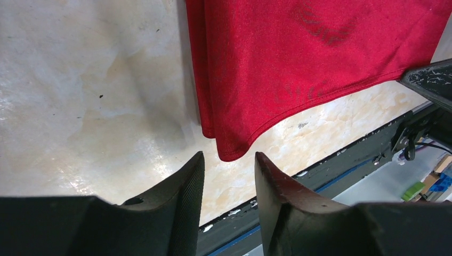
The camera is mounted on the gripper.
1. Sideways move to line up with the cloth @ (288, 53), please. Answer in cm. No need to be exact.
right by 4 cm
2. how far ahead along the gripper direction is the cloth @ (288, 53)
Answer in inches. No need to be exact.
2 in
